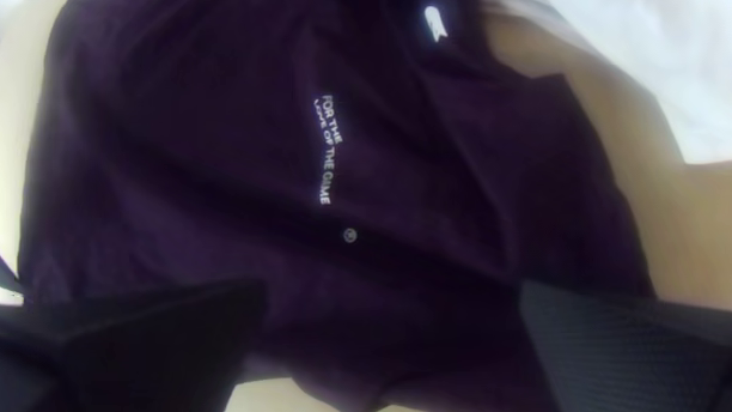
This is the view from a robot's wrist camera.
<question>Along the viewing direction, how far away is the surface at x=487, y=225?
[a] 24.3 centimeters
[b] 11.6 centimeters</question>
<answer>[a]</answer>
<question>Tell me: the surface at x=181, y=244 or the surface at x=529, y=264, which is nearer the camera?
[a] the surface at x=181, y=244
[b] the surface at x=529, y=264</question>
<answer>[b]</answer>
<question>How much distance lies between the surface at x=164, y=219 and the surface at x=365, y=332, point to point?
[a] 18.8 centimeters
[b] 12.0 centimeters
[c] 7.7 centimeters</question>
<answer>[a]</answer>
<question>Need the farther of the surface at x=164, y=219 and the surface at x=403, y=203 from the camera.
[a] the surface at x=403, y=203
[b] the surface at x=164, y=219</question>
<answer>[b]</answer>
